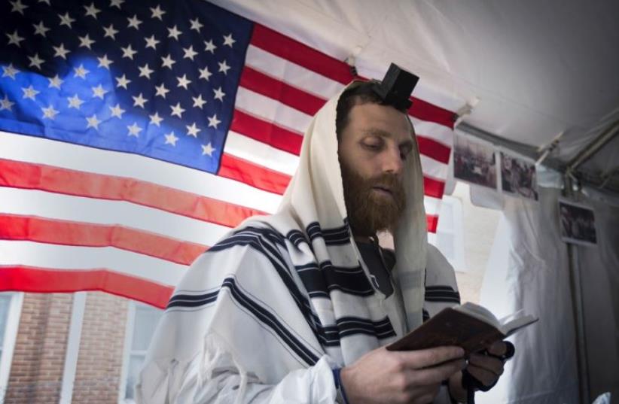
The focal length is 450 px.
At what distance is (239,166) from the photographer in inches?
87.0

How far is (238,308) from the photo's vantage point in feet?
3.85

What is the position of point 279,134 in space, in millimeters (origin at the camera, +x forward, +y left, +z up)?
(2334, 153, 349)

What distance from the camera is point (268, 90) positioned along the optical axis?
7.56 feet

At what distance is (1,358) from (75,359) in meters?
0.34

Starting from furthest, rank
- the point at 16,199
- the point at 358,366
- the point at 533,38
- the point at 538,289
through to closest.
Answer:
the point at 538,289 → the point at 533,38 → the point at 16,199 → the point at 358,366

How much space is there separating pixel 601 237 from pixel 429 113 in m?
2.04

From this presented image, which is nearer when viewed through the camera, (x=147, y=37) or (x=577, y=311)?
(x=147, y=37)

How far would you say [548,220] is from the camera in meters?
3.40

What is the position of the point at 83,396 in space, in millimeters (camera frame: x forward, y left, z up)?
(2062, 1030, -887)

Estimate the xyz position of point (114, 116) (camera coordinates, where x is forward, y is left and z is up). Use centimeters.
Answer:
(191, 82, 36)

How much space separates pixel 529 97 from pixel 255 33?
186 cm

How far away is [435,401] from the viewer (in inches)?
56.4

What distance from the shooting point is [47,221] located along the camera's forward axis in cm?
176

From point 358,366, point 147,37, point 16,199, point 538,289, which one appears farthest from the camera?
point 538,289

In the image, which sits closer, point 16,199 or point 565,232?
point 16,199

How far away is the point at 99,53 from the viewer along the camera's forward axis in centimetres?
193

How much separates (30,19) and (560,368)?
3.59 m

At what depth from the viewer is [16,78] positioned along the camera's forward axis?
1762 mm

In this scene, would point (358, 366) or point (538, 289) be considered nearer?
point (358, 366)

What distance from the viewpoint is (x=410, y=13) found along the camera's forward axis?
2393 millimetres

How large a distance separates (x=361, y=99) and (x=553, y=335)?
2.31 metres

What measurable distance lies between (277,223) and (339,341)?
1.36ft
